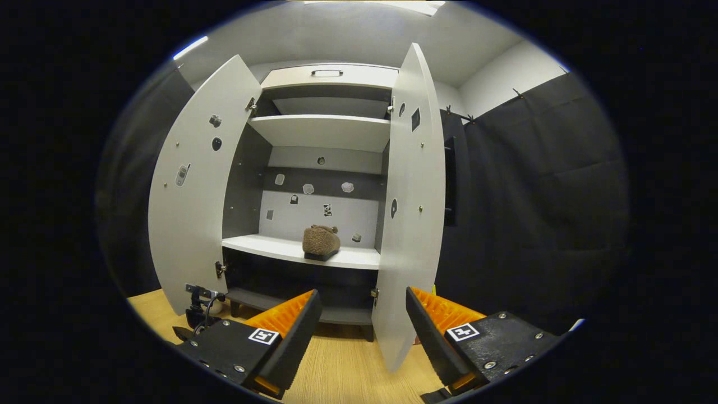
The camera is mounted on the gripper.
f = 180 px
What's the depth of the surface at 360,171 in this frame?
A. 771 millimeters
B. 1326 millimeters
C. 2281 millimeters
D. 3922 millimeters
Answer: A
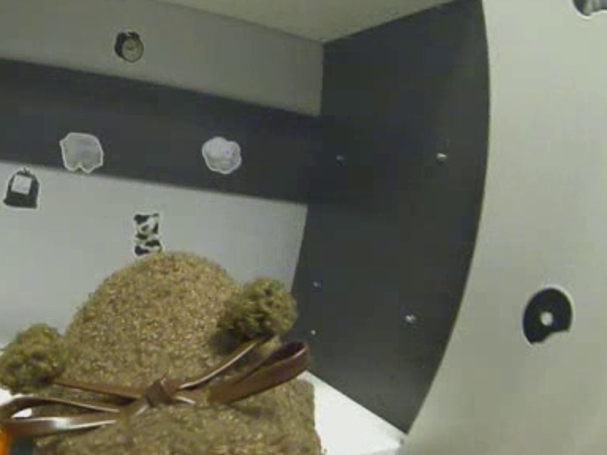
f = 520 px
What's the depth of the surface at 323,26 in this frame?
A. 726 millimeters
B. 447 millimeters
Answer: A
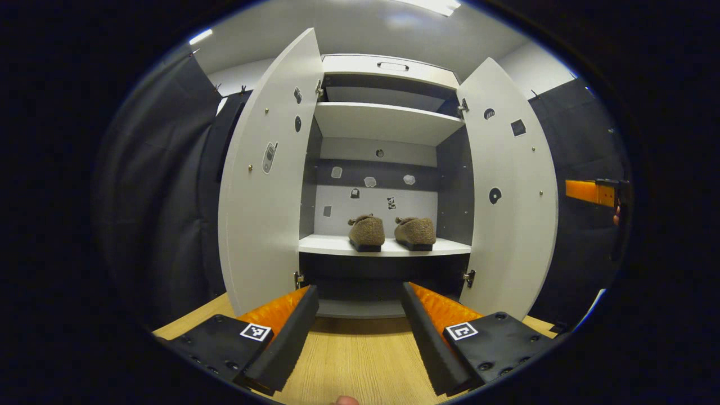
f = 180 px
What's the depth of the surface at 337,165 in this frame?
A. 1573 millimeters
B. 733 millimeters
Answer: B
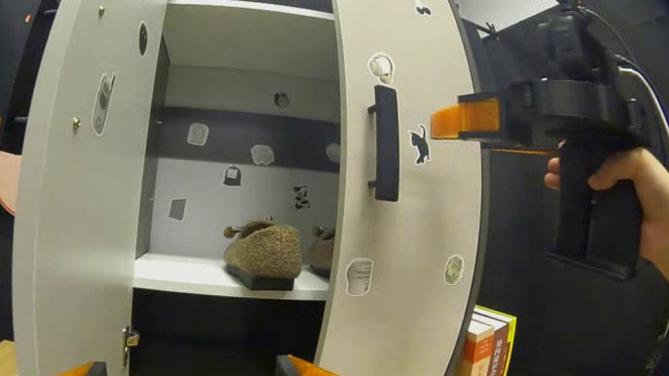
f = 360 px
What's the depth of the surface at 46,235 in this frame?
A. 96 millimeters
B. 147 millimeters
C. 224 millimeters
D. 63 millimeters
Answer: B
